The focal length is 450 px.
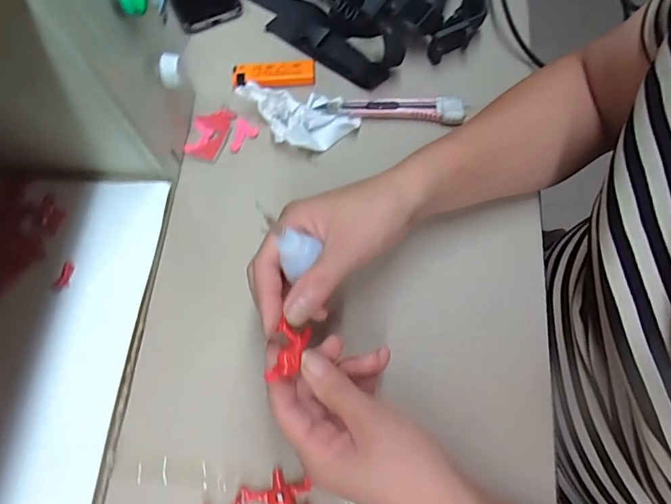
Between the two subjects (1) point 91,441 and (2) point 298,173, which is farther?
(2) point 298,173

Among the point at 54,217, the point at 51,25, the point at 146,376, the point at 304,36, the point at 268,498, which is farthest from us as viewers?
the point at 304,36

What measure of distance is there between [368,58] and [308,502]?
392 millimetres

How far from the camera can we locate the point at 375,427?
247 mm

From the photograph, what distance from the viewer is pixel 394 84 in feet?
1.448

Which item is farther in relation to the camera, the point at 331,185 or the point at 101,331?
the point at 331,185

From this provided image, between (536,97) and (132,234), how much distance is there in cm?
34.6

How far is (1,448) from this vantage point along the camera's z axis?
0.323m

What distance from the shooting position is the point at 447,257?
0.375m

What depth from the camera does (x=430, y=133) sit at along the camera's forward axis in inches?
16.44

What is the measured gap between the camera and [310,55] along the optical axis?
45.4 centimetres

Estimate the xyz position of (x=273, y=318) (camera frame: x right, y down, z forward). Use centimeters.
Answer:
(-3.8, 4.0, 27.4)

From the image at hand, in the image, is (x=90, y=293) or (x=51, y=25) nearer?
(x=51, y=25)

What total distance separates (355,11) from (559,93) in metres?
0.212

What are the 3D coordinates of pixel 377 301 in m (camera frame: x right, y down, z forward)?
(0.034, 0.040, 0.364)

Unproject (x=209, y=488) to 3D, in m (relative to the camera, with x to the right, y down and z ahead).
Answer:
(-0.088, 0.164, 0.313)

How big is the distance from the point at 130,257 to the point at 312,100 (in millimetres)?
214

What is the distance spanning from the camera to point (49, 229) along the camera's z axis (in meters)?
0.375

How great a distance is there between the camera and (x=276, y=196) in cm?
40.8

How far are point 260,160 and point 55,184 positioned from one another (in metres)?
0.177

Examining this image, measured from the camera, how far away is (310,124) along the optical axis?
0.417 m

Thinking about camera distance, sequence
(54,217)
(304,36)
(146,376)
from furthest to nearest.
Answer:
(304,36)
(54,217)
(146,376)

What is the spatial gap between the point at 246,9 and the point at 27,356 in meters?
0.392
